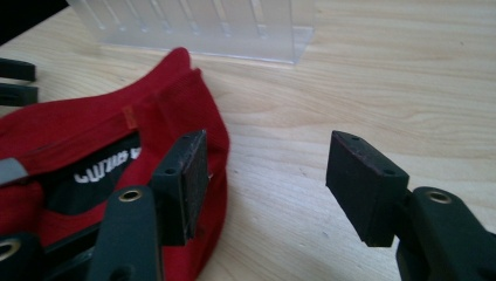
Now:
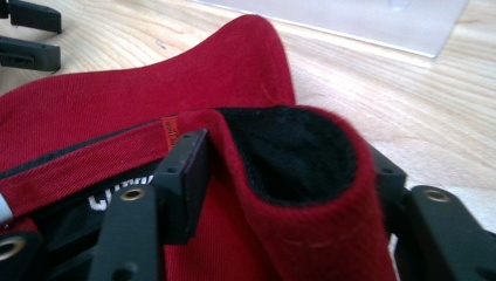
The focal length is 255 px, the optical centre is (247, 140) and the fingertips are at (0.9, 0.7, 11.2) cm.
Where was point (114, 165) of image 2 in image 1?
[93, 145]
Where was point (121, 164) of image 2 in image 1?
[98, 143]
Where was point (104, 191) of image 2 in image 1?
[85, 170]
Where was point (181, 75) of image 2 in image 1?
[137, 93]
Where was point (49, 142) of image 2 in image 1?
[44, 140]
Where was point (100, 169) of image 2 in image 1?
[83, 148]
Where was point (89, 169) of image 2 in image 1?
[76, 149]
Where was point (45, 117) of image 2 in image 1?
[38, 127]
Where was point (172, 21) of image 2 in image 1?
[128, 63]
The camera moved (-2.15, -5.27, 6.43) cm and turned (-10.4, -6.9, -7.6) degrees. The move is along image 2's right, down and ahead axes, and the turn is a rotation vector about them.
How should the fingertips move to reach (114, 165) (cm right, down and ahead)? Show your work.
Match in image 1: (93, 145)
Lens distortion: small
Without the rotation = (93, 145) rotated by (10.4, 6.9, 7.6) degrees = (133, 82)
Shift in y = 82 - 165 = -83 px
Pixels from centre = 82 - 140 = -58 px
Depth = (focal length * move down - pixels from centre * move ahead) / shift = (255 * (-5.27) - (-58) * 6.43) / (-83) = (-1343.85 - (-372.94)) / (-83) = -970.91 / (-83) = 11.7 cm
Right of the camera = (x - centre x) * depth / focal length = (114 - 247) * 11.7 / 255 = -6.1 cm
Down from the camera = (y - centre y) * depth / focal length = (165 - 140) * 11.7 / 255 = 1.1 cm
Offset = (right, down, depth) - fingertips = (-6.1, 1.1, 11.7) - (0.9, 0.7, 11.2) = (-7.0, 0.4, 0.5) cm
Between the fingers? no
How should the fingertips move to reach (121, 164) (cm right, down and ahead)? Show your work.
Match in image 1: (98, 143)
Lens distortion: small
Without the rotation = (98, 143) rotated by (10.4, 6.9, 7.6) degrees = (138, 80)
Shift in y = 80 - 164 = -84 px
Pixels from centre = 80 - 140 = -60 px
Depth = (focal length * move down - pixels from centre * move ahead) / shift = (255 * (-5.27) - (-60) * 6.43) / (-84) = (-1343.85 - (-385.8)) / (-84) = -958.05 / (-84) = 11.4 cm
Right of the camera = (x - centre x) * depth / focal length = (121 - 247) * 11.4 / 255 = -5.6 cm
Down from the camera = (y - centre y) * depth / focal length = (164 - 140) * 11.4 / 255 = 1.1 cm
Offset = (right, down, depth) - fingertips = (-5.6, 1.1, 11.4) - (0.9, 0.7, 11.2) = (-6.5, 0.4, 0.2) cm
Between the fingers? no
